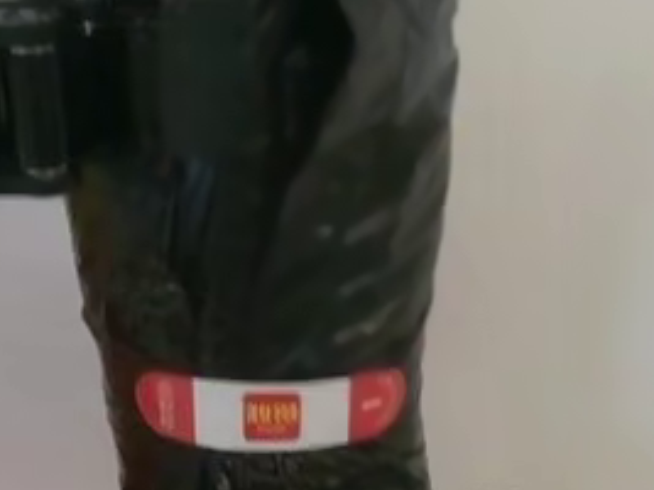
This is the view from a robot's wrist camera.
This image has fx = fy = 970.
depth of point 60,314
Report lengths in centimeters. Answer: Approximately 28.0 cm.
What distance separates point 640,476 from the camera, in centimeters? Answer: Approximately 22.6 cm.
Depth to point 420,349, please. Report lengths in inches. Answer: Approximately 5.4 in.
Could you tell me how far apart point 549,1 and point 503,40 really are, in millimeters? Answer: Approximately 12 mm.
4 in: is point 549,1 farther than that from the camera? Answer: Yes.
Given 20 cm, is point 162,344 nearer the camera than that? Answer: Yes.
